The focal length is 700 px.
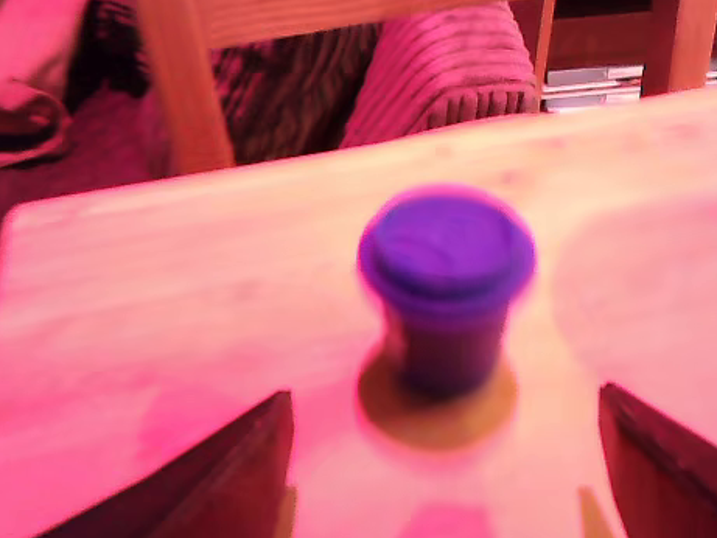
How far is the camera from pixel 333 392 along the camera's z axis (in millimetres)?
166

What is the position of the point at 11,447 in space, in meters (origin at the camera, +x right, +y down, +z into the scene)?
(-0.076, 0.039, 0.163)

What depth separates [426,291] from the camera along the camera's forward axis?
0.129m

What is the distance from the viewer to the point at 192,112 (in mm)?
362

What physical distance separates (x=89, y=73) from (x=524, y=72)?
601 mm

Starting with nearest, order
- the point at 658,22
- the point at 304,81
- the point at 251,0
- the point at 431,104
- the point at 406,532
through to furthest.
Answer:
the point at 406,532 → the point at 251,0 → the point at 658,22 → the point at 431,104 → the point at 304,81

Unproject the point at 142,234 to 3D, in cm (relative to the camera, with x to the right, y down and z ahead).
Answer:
(-6.3, -1.0, 21.1)

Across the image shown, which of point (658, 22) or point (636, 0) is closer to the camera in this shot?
point (658, 22)

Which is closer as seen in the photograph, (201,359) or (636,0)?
(201,359)

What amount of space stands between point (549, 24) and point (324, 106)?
630mm

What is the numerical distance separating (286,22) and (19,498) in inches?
10.66

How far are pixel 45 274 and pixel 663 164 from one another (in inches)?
7.37

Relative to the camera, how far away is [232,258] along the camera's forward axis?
0.201 metres

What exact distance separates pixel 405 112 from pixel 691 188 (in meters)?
0.338

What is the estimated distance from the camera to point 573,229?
19.9 centimetres

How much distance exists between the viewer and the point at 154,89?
0.357 metres

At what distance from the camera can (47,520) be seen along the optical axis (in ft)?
0.492

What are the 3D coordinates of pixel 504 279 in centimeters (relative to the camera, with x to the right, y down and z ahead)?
(2.8, 0.2, 13.0)

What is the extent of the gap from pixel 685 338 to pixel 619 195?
5.6 centimetres

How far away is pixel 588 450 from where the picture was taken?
149 mm

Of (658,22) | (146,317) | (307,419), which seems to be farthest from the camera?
(658,22)

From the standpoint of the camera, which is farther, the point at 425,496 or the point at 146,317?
the point at 146,317

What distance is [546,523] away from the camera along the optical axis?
0.139 metres
